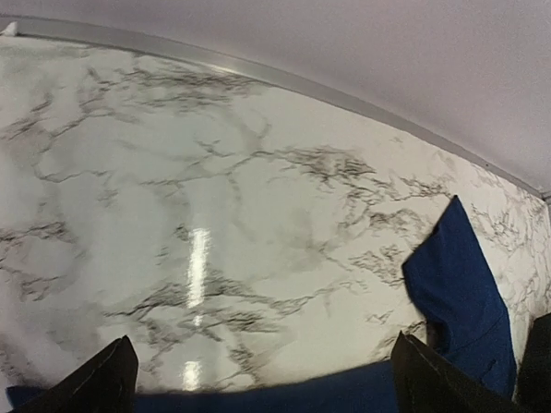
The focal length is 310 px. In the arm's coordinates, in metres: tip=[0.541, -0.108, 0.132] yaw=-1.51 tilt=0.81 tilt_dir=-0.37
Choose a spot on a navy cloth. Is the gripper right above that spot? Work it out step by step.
Navy cloth: at (449, 279)
Going straight down, the gripper lands at: (193, 321)
Error right in the picture ≈ 0.293 m
Error up in the picture ≈ 0.017 m
Picture right, in the arm's axes = (cos(yaw), sin(yaw)) = (cos(-1.51), sin(-1.51)) = (0.061, -0.998)
Picture up, in the arm's axes = (-sin(yaw), cos(yaw)) = (0.998, 0.061)
Move = error right × picture right + error up × picture up = 0.293 × (0.061, -0.998) + 0.017 × (0.998, 0.061) = (0.035, -0.291) m
Goal = tip + move = (0.541, -0.108) + (0.035, -0.291) = (0.576, -0.399) m
Distance to move = √(0.035² + (-0.291)²) = 0.293 m
Lined up (within 0.02 m)? 0.293 ≥ 0.02, so no
